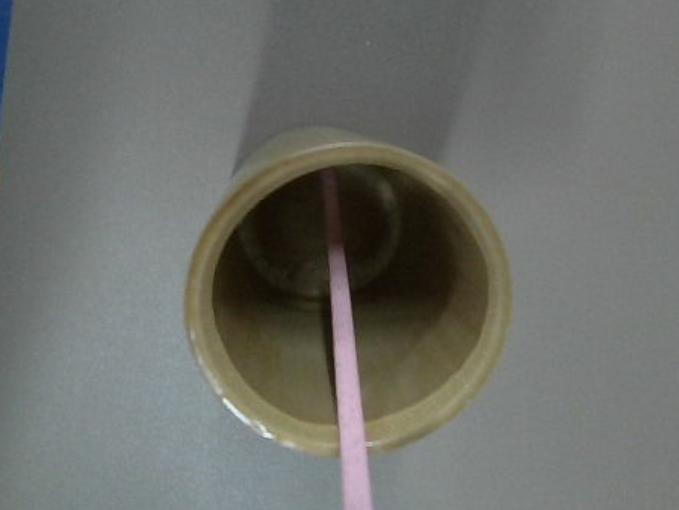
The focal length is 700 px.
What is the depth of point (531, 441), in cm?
32.2
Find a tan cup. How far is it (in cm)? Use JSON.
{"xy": [407, 376], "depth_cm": 20.8}
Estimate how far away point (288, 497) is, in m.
0.32
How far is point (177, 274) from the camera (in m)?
0.30
